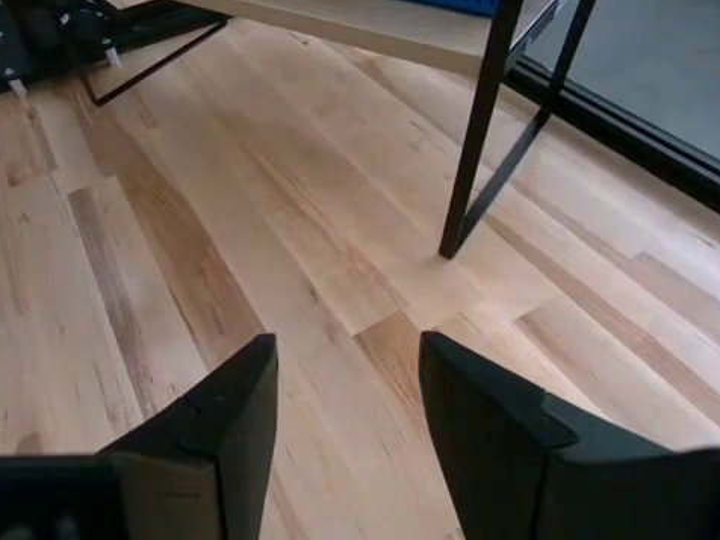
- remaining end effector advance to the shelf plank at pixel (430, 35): 0.177 m
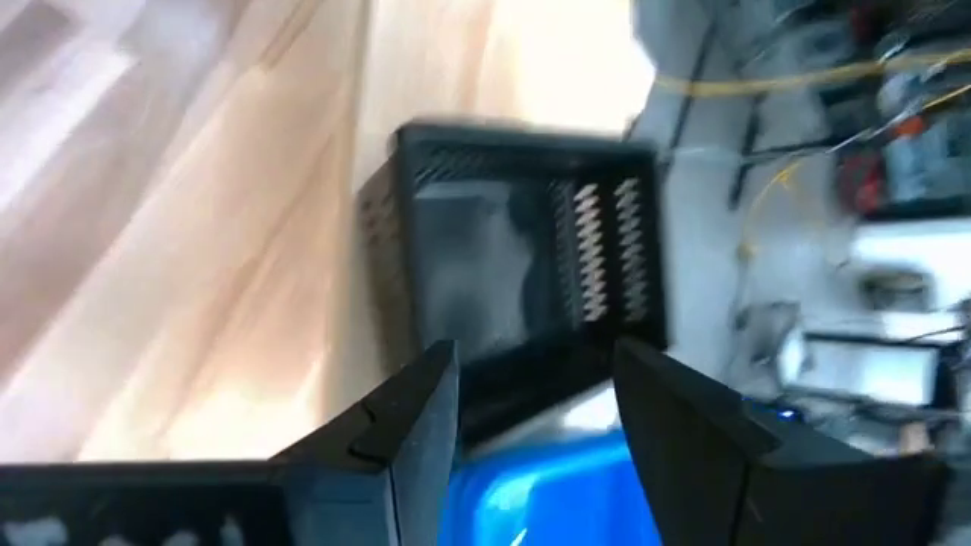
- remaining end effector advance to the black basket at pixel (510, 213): 0.168 m
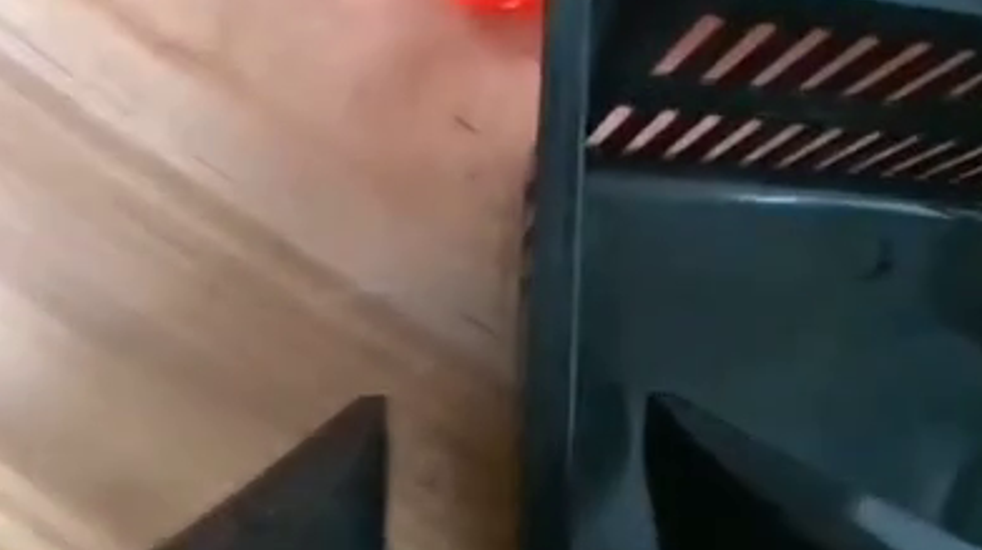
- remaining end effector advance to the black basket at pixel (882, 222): 0.048 m
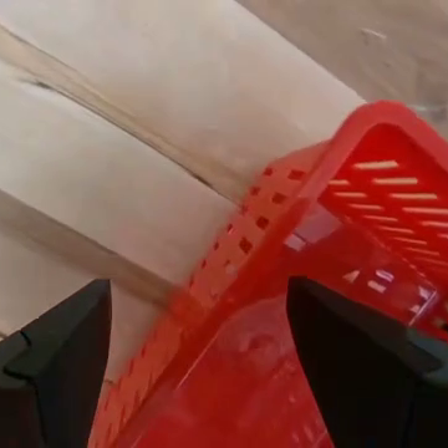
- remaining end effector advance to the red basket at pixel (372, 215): 0.028 m
